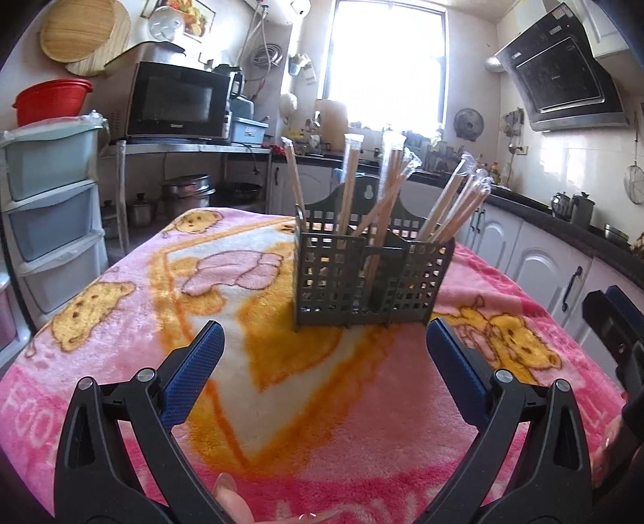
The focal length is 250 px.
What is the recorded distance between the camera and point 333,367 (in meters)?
0.214

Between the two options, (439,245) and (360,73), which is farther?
(360,73)

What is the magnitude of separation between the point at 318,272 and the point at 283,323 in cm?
7.4

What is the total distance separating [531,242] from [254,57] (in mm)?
2086

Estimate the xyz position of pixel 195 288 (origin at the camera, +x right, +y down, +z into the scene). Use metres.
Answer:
(-0.171, 0.042, 0.303)

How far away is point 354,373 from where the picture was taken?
0.686 ft

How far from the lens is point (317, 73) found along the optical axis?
5.871 ft

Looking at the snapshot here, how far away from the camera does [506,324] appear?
0.289 meters

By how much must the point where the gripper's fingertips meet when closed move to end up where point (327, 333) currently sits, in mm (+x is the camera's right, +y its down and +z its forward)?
(7, 48, 129)

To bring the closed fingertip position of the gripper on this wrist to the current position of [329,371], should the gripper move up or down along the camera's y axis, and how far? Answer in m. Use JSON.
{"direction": "down", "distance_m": 0.069}

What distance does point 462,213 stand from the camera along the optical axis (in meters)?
0.226

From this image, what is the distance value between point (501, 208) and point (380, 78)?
1.734 metres

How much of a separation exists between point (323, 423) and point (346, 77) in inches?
97.43

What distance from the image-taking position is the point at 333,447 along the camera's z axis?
13.7 centimetres

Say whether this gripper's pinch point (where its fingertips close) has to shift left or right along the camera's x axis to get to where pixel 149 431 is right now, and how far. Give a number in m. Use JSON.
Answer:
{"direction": "left", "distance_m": 0.046}

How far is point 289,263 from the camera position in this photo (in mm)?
411

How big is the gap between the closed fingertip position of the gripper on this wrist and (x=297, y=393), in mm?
94

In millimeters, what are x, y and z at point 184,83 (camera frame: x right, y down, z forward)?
(-468, -590, 594)

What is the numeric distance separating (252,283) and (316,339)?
13.8 centimetres

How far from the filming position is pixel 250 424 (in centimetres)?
14.7

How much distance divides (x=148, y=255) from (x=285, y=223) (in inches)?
14.09

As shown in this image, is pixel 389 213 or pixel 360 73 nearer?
pixel 389 213

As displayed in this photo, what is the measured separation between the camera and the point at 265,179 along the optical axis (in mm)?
1619

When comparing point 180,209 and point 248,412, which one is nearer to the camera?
point 248,412

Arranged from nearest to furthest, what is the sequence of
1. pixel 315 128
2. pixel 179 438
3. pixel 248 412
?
pixel 179 438 → pixel 248 412 → pixel 315 128

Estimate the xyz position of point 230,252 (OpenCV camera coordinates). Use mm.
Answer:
(-163, -9, 425)

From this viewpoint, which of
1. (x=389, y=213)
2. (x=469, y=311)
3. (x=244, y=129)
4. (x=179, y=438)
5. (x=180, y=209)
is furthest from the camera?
(x=244, y=129)
